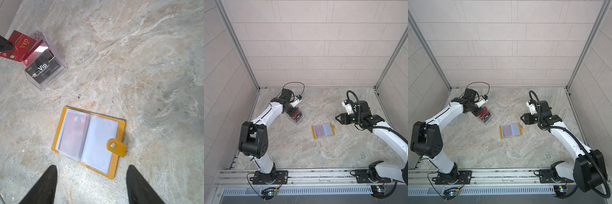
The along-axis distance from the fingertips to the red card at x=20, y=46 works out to 10.7 inches.
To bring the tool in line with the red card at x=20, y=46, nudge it left.
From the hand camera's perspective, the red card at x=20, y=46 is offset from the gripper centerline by 2.3 inches up.
